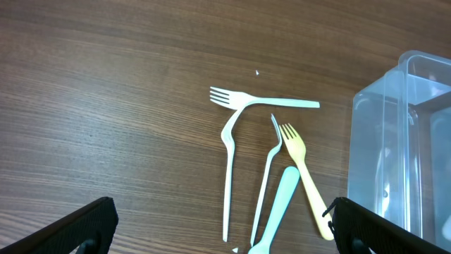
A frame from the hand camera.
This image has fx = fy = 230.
**how far left or right do the fingers have to go to be in line with the spoon at column 290, row 176
[metres] Digits only. Count right as positive.**
+0.086

**how far left or right do the fingers have to go to be in line with the yellow utensil at column 293, row 141
[metres] Digits only. Positive means right.**
+0.093

**If the end effector travels 0.4 m straight along where it's pointed, does it stop short of the spoon at column 290, row 176?**
Nope.

